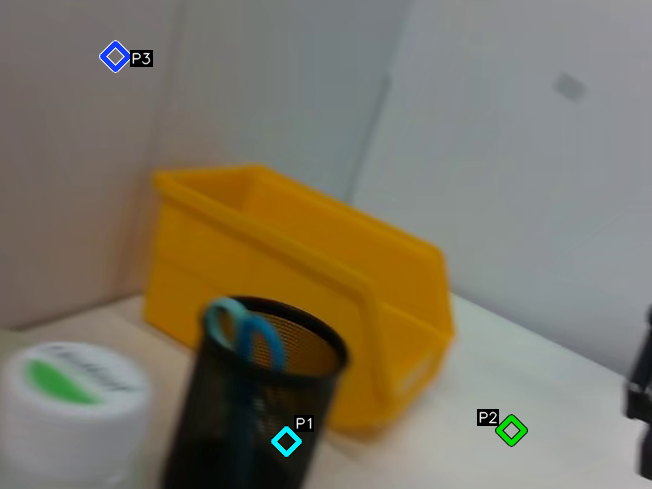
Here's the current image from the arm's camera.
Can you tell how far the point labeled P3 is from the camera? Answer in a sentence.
The point labeled P3 appears at a camera distance of 48.3 centimetres.
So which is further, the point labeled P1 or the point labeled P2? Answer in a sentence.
Of the point labeled P1 and the point labeled P2, the one with the larger depth is the point labeled P2.
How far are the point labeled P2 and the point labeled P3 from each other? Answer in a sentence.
The point labeled P3 lies at a distance from the point labeled P2 of about 41.6 centimetres.
